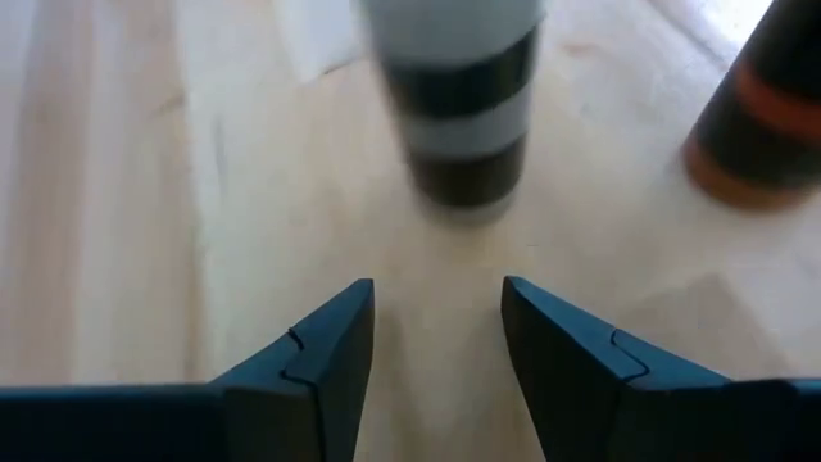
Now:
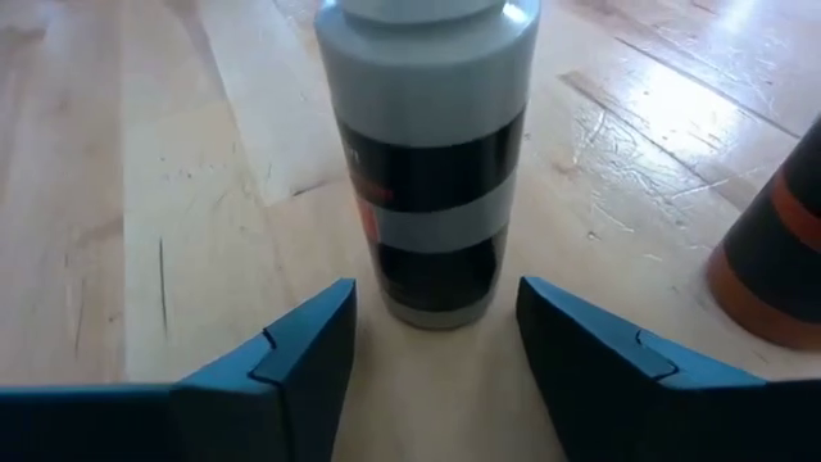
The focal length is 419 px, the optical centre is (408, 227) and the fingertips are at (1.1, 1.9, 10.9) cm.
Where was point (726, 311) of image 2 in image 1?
[697, 181]
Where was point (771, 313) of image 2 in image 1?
[734, 186]
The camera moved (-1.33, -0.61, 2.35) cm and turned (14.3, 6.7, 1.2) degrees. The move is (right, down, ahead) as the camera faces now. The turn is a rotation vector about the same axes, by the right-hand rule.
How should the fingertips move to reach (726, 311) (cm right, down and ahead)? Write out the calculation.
Match in image 1: (697, 181)
Lens distortion: small
Corrected for the turn = (697, 181) rotated by (-14.3, -6.7, -1.2) degrees = (630, 281)
Disparity in x = 630 - 726 = -96 px
Pixels from centre = 630 - 408 = 222 px
Depth = (focal length * move right - pixels from centre * move ahead) / disparity = (419 * (-1.33) - 222 * 2.35) / (-96) = (-557.27 - 521.7) / (-96) = -1078.97 / (-96) = 11.2 cm
Right of the camera = (x - centre x) * depth / focal length = (726 - 408) * 11.2 / 419 = 8.5 cm
Down from the camera = (y - centre y) * depth / focal length = (311 - 227) * 11.2 / 419 = 2.2 cm
From the fingertips = (right, down, depth) - fingertips = (8.5, 2.2, 11.2) - (1.1, 1.9, 10.9) = (7.4, 0.3, 0.3) cm
Between the fingers? no
